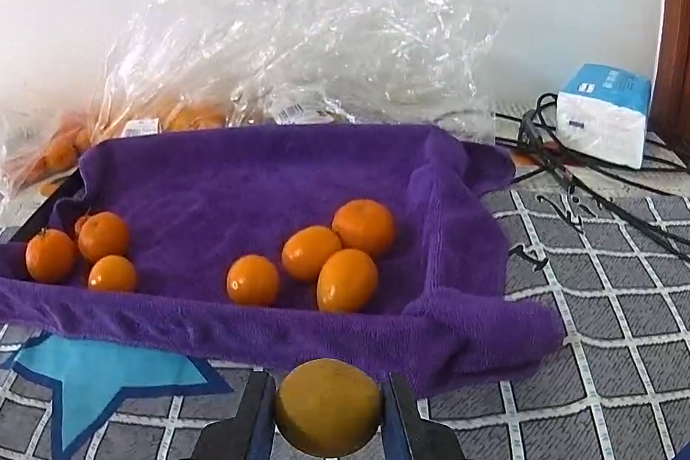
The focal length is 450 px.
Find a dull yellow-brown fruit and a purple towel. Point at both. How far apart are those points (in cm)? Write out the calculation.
Dull yellow-brown fruit: pixel (328, 405), depth ≈ 10.4 cm
Purple towel: pixel (202, 199), depth ≈ 36.2 cm
Offset across the image ≈ 13.8 cm
Depth offset = 36.2 − 10.4 = 25.8 cm
Total distance = √(offset across the image² + depth offset²) = √(13.8² + 25.8²) = 29.3 cm
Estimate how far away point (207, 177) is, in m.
0.388
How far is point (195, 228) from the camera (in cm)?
33.4
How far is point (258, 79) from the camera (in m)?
0.432
